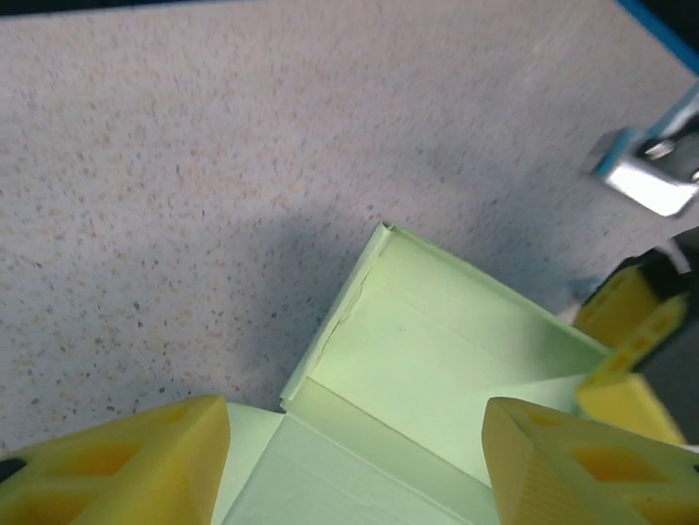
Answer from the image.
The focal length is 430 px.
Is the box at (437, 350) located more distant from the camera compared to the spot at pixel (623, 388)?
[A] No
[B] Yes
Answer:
[B]
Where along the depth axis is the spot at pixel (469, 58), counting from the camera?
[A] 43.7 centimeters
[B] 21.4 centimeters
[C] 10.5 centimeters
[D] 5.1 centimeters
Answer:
[A]
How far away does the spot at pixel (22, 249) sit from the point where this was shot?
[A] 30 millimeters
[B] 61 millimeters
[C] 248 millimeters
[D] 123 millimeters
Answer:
[C]
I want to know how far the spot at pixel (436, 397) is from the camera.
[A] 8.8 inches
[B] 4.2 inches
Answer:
[A]
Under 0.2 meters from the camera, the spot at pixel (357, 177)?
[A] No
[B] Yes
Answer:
[A]
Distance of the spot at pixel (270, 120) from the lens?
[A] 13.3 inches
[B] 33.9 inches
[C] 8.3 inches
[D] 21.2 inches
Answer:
[A]
